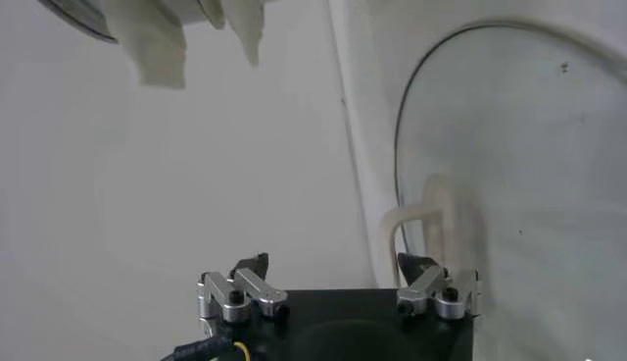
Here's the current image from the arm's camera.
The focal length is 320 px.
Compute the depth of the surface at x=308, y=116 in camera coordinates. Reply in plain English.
The depth is 54.5cm.
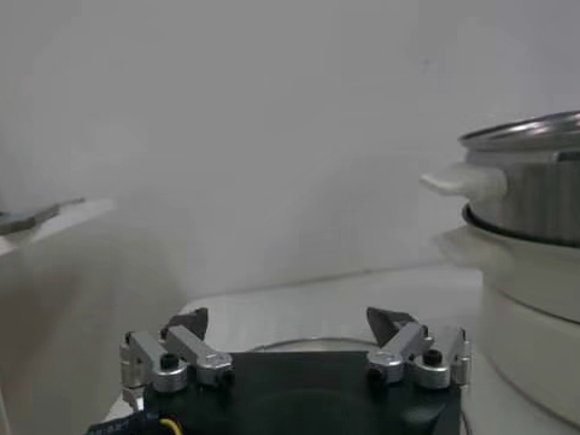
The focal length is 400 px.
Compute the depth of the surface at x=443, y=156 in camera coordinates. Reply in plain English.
The depth is 65.3cm.
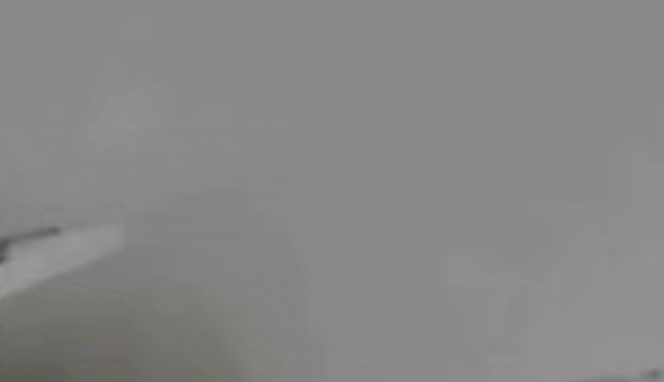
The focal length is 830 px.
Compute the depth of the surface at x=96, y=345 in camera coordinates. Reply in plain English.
The depth is 77.5cm.
